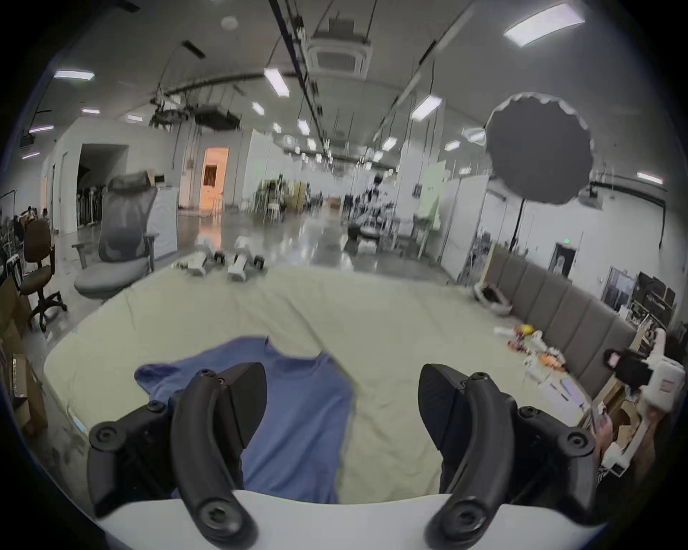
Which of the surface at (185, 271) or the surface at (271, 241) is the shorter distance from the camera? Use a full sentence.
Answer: Comparing the surface at (185, 271) with the surface at (271, 241), the nearer to the camera is the surface at (185, 271).
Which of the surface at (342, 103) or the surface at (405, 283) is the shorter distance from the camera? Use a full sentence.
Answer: Comparing the surface at (342, 103) with the surface at (405, 283), the nearer to the camera is the surface at (405, 283).
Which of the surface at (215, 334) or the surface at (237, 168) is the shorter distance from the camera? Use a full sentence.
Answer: Comparing the surface at (215, 334) with the surface at (237, 168), the nearer to the camera is the surface at (215, 334).
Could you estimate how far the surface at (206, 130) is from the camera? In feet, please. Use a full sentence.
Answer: The photo places the surface at (206, 130) at a depth of 15.8ft.
